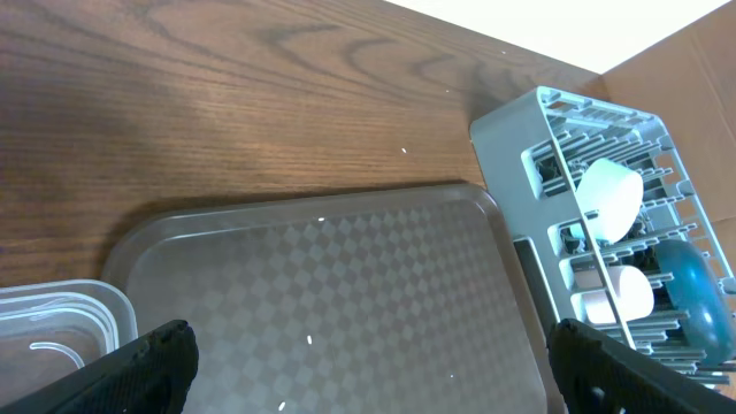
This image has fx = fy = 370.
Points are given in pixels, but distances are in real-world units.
Q1. The spot at 523,207 to the spot at 238,201, how far? A rough figure will do. Don't use digits.
A1. Thirty-three centimetres

Q2. Tell me: the spot at 435,393 or the spot at 96,70, which is nearer the camera?
A2. The spot at 96,70

Q3. How far into the scene is the spot at 238,201, counting from the camera? A rough figure will do. Don't use digits.
A3. Thirty centimetres

Q4. How far into the scene is the spot at 320,338, counting from the camera? A rough figure will do. Don't use digits.
A4. Twenty-nine centimetres

Q5. How far does the camera sit from the spot at 444,200? A rough figure will do. Don't use digits.
A5. Forty-three centimetres

Q6. So how far away from us is the spot at 247,342 in this picture? A rough figure will do. Don't use digits.
A6. Twenty-six centimetres

Q7. the depth at the spot at 523,207? A rough figure will do. Don't use digits.
A7. Forty-five centimetres

Q8. Taking depth into account, what's the distance between the spot at 96,70 and the spot at 247,342? A rough figure will do. Don't use digits.
A8. Twenty-two centimetres

